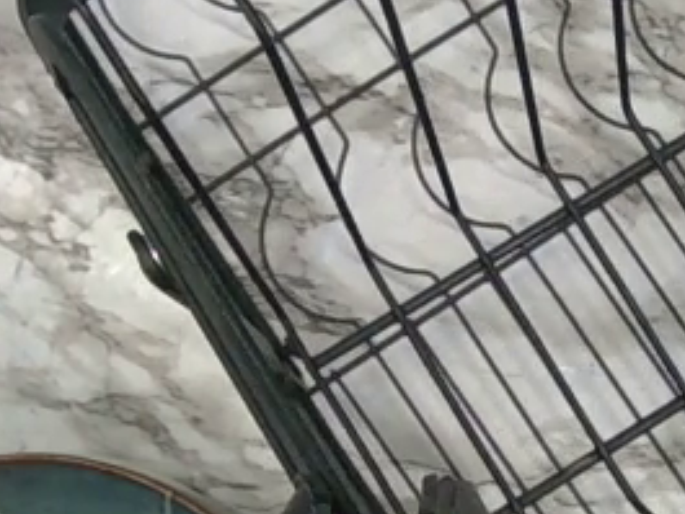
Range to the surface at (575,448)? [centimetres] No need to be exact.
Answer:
40 cm
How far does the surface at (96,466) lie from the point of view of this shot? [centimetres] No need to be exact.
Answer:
36 cm
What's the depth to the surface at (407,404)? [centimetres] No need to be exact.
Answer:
41 cm
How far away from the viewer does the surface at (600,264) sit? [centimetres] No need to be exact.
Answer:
40 cm
